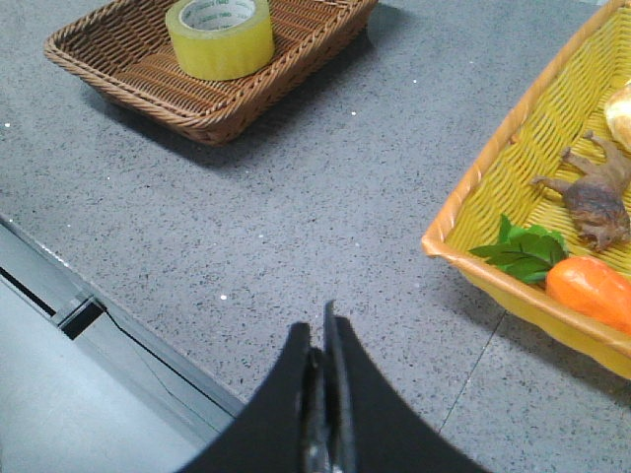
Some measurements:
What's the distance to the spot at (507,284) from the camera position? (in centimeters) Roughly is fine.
Around 27 centimeters.
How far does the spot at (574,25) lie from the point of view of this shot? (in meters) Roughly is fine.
About 0.58 meters.
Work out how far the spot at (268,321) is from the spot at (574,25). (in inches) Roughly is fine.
Approximately 20 inches.
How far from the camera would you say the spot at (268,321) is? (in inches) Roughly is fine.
14 inches.
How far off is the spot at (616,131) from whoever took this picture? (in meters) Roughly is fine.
That's 0.42 meters.
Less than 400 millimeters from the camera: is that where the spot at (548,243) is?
Yes
